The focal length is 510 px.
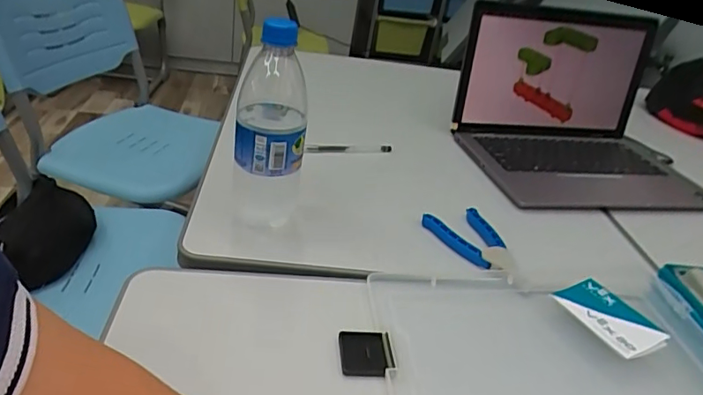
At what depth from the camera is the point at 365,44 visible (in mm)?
1529

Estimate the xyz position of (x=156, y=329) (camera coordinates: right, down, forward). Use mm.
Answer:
(-158, 107, 402)

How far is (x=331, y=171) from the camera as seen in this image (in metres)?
0.648

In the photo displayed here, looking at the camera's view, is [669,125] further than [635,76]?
Yes

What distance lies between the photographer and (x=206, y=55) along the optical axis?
2229 mm

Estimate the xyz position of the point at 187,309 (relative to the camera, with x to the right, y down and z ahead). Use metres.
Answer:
(-0.138, 0.094, 0.419)

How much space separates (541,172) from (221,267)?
413 millimetres

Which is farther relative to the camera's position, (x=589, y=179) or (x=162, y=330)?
(x=589, y=179)

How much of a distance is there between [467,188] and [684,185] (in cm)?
28.3

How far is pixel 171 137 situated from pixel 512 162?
833 millimetres

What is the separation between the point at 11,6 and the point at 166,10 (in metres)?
1.225

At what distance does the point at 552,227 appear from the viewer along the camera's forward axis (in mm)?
573

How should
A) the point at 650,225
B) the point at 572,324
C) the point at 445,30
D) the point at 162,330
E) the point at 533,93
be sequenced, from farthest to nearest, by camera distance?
the point at 445,30, the point at 533,93, the point at 650,225, the point at 572,324, the point at 162,330

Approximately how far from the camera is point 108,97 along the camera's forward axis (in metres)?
2.059

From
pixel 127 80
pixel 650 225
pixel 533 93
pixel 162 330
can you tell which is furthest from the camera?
pixel 127 80

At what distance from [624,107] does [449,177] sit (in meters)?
0.301

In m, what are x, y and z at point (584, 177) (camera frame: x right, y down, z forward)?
(0.289, -0.025, 0.656)

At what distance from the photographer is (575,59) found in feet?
2.266

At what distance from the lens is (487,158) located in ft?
2.194

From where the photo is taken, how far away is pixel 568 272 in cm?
48.1

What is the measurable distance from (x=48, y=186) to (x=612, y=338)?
0.894 m

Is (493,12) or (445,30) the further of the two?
(445,30)

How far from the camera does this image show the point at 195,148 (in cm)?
118.3
